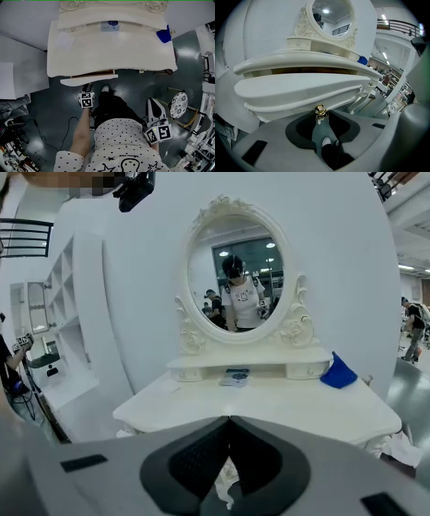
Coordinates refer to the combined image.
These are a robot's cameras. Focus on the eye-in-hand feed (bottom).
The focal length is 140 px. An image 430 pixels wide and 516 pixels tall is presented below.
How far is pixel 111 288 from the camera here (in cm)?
91.3

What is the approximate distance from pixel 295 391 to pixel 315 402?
0.285 ft

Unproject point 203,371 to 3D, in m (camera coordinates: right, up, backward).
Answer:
(-0.054, -0.132, -0.658)

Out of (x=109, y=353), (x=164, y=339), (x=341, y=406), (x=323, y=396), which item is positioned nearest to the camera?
(x=341, y=406)

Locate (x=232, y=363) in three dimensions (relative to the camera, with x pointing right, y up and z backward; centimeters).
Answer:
(7.2, -8.1, -56.8)

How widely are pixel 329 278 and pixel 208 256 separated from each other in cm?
56.6

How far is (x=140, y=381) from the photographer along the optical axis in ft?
3.403

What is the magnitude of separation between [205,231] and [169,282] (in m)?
0.319

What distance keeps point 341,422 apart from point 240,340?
0.500 meters

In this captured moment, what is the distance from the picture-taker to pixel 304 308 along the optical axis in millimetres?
513

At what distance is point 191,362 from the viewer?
66.8 centimetres

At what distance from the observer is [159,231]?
667 millimetres

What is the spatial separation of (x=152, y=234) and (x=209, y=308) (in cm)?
59.7

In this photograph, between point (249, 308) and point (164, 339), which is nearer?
point (249, 308)

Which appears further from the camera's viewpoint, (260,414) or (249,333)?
(249,333)

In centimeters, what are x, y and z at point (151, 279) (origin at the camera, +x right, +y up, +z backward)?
(-38.3, 38.3, -76.2)

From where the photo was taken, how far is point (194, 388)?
59.3cm

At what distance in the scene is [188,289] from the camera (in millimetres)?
676

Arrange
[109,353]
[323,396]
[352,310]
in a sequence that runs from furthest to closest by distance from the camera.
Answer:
[109,353]
[352,310]
[323,396]

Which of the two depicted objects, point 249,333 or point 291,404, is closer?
point 291,404

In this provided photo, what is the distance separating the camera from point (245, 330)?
65.0 centimetres

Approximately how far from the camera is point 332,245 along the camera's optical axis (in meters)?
0.413

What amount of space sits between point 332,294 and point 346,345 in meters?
0.248
